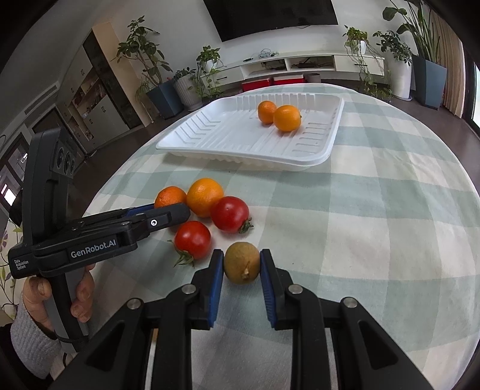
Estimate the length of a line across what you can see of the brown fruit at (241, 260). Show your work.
True span ≈ 2.7 cm
Opposite edges: (241, 241), (241, 284)
Span in pixels = 284 - 241 = 43 px
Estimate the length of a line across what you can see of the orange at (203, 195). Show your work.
True span ≈ 3.5 cm
Opposite edges: (193, 211), (214, 180)
Span in pixels = sqrt((214 - 193)^2 + (211 - 180)^2) = 37 px
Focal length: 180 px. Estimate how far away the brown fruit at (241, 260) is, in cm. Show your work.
Depth = focal length * true span / span in pixels = 180 * 2.7 / 43 = 11.3 cm
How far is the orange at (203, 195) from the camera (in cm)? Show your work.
Depth = focal length * true span / span in pixels = 180 * 3.5 / 37 = 17.0 cm
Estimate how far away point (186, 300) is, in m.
0.071
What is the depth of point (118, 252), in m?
0.097
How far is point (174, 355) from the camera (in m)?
0.042
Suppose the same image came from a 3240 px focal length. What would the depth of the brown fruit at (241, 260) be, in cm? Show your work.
Depth = focal length * true span / span in pixels = 3240 * 2.7 / 43 = 203.4 cm
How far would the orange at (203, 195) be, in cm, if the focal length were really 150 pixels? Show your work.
Depth = focal length * true span / span in pixels = 150 * 3.5 / 37 = 14.2 cm
